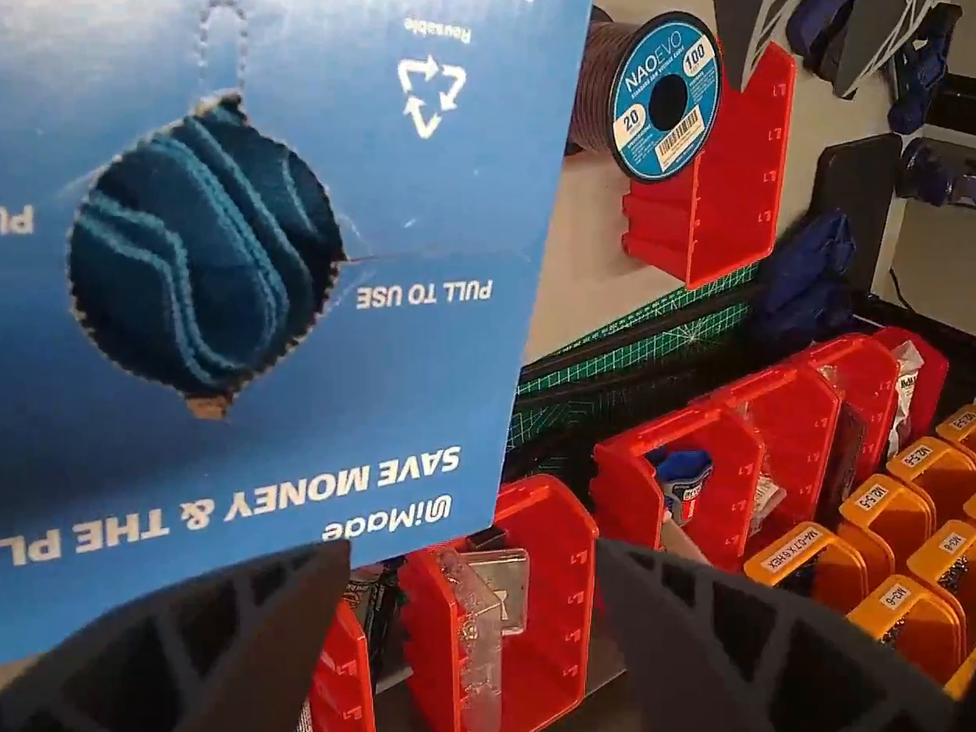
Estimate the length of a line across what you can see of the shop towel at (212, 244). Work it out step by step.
Actual size ~ 5.5 cm
Edges: (101, 351), (301, 159)
Apparent size = sqrt((301 - 101)**2 + (351 - 159)**2) = 277 px
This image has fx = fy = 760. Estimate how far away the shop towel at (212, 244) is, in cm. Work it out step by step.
Distance = focal length * actual size / apparent size = 760 * 5.5 / 277 = 15.1 cm
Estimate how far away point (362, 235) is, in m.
0.17
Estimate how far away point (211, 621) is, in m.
0.09
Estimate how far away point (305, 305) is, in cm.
17.0
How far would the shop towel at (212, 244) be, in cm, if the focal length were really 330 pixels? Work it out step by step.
Distance = focal length * actual size / apparent size = 330 * 5.5 / 277 = 6.6 cm
